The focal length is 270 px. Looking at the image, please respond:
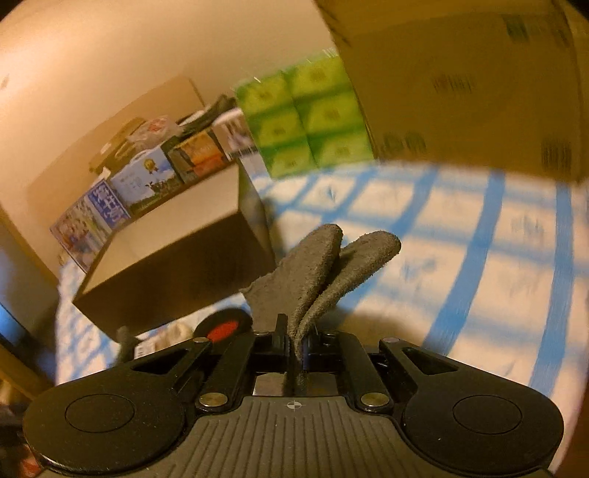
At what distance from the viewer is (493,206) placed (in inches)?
12.33

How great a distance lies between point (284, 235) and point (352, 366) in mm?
395

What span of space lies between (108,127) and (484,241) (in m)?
1.883

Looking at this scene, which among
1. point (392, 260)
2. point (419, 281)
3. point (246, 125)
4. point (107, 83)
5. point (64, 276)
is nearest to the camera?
point (419, 281)

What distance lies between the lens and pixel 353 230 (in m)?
0.403

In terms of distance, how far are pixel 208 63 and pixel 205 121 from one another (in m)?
0.481

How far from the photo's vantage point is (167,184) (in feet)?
2.798

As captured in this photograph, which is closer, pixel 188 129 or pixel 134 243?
pixel 134 243

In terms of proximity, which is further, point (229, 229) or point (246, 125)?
point (246, 125)

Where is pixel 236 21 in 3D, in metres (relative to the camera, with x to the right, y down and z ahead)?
(-0.298, -1.181, 1.005)

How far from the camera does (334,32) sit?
35.9cm

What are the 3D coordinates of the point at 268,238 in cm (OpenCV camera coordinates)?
(-4.2, -2.6, 45.0)

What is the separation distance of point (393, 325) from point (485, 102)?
344mm

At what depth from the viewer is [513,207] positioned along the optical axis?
0.294m

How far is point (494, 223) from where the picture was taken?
0.293 metres

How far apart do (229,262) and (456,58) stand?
43.9cm

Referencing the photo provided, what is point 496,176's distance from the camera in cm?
34.8

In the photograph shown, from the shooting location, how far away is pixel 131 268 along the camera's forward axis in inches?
13.26

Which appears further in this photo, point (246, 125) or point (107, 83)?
point (107, 83)

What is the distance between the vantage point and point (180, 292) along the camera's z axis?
37.6 centimetres

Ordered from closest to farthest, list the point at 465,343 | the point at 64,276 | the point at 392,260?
the point at 465,343 → the point at 392,260 → the point at 64,276

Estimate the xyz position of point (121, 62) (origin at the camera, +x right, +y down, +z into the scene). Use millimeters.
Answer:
(-1157, -1279, 1227)

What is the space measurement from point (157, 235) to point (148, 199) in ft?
1.352
